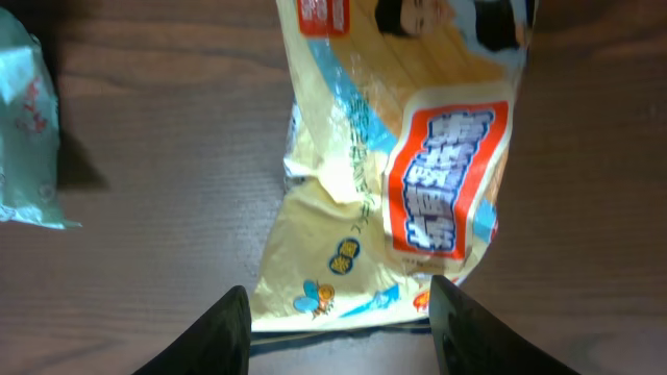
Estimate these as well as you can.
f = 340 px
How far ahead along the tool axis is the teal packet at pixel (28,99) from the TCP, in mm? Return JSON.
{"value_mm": 98}
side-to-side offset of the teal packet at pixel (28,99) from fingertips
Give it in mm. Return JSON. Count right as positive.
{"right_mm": -152}
